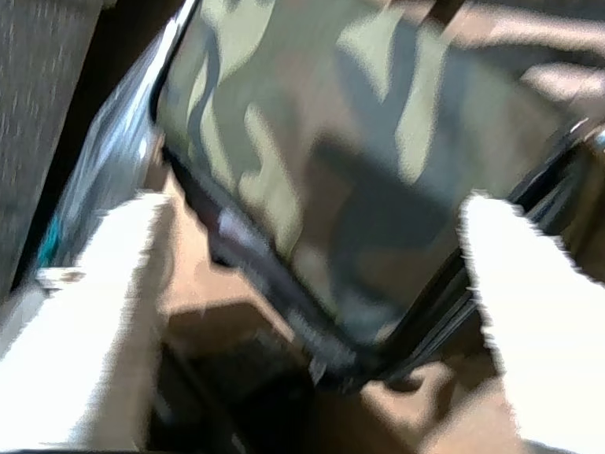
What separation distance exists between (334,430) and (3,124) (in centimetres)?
58.4

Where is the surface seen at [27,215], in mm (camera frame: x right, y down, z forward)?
(-424, -17, 767)

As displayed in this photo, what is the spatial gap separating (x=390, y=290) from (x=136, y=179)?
21.61 inches

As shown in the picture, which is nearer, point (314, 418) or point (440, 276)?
point (440, 276)

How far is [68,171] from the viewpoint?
78.5cm

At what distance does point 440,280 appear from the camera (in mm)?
296

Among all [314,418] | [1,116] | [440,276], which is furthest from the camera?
[1,116]

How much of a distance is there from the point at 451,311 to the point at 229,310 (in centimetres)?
39.3

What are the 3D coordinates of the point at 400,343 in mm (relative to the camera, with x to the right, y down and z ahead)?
(59, 70, 309)

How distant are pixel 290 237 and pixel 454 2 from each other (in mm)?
289

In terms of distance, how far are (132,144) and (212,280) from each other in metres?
0.25

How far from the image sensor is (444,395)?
46.2cm

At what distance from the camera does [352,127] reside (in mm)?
337

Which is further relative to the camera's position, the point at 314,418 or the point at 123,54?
the point at 123,54

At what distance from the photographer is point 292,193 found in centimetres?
36.8

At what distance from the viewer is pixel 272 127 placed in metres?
0.38

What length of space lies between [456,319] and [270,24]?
25.3cm

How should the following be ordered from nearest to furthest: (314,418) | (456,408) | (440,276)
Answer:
(440,276), (456,408), (314,418)

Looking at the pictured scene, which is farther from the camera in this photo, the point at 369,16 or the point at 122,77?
the point at 122,77

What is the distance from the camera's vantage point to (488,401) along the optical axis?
435 millimetres

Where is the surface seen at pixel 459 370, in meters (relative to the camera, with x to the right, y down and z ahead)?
(0.138, 0.127, 0.455)

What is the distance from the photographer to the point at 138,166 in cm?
75.8

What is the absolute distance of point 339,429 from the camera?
0.53 metres
